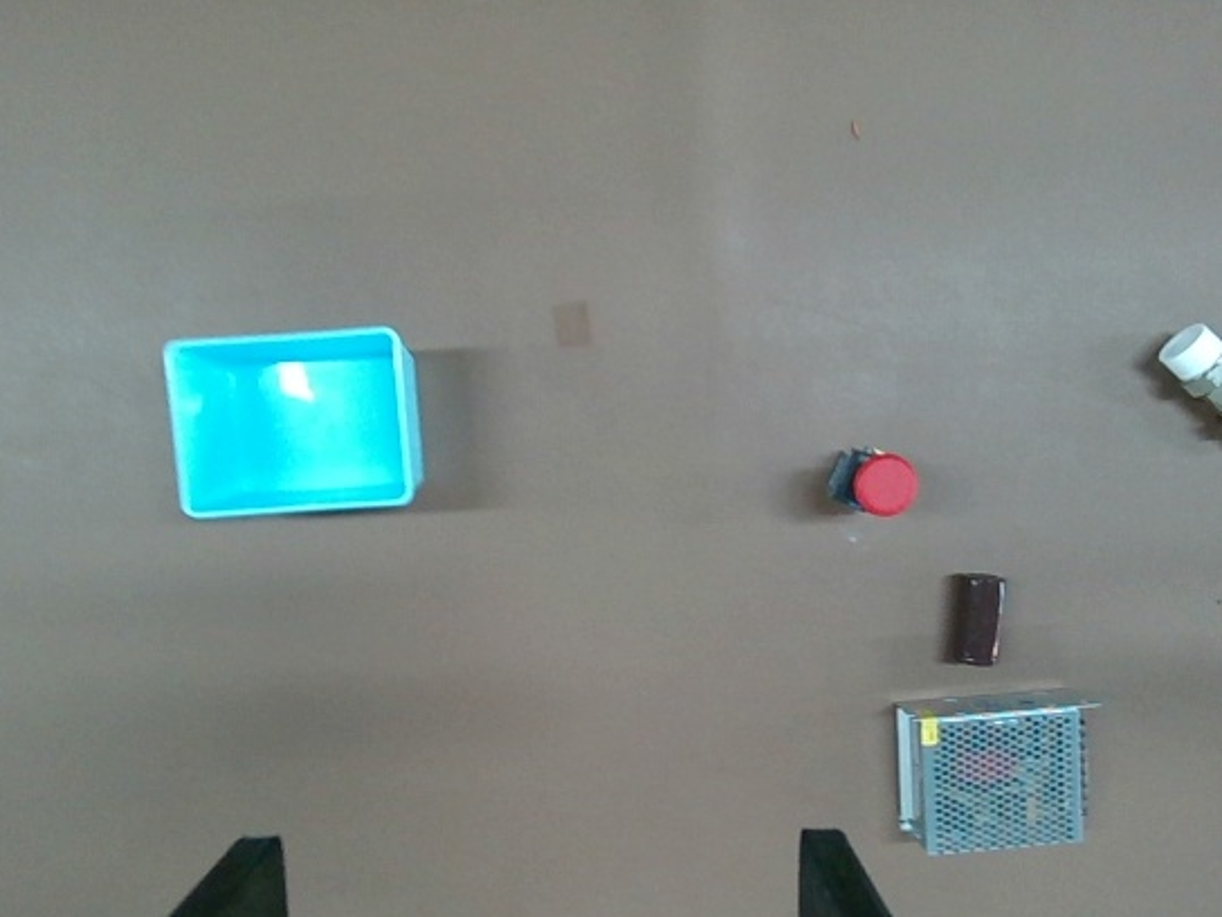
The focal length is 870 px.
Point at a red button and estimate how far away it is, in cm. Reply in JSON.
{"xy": [888, 482], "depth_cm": 52.8}
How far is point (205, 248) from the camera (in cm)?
58.5
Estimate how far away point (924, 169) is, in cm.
58.1
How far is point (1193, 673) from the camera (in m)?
0.620
